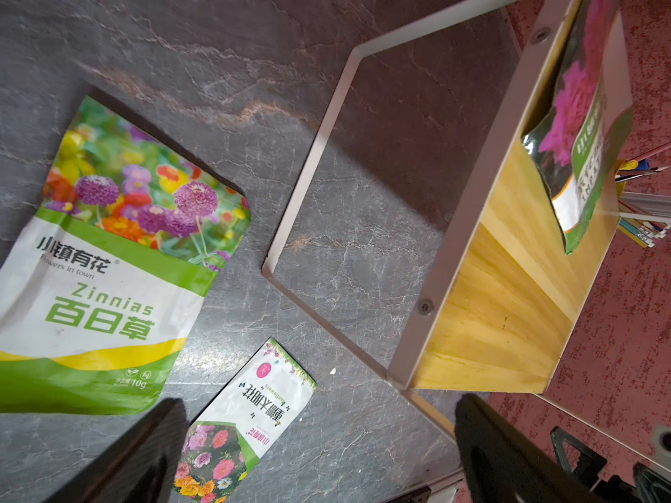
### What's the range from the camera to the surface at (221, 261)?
The camera is 21.8 cm from the surface at (221, 261).

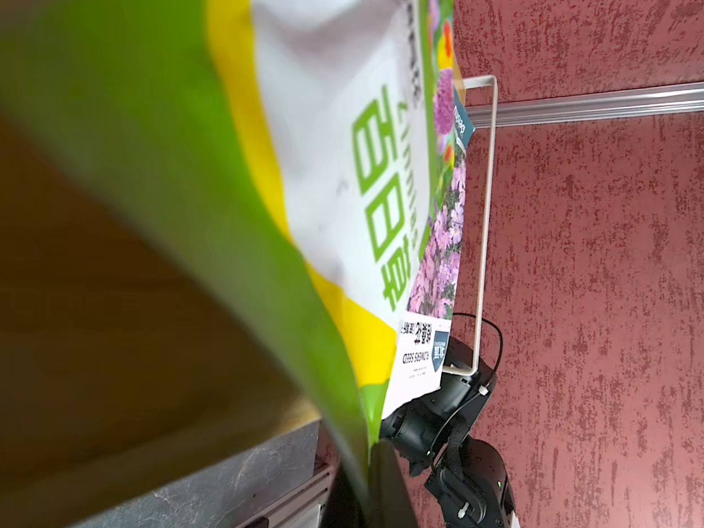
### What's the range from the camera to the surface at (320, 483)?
The camera is 79.9 cm from the surface at (320, 483).

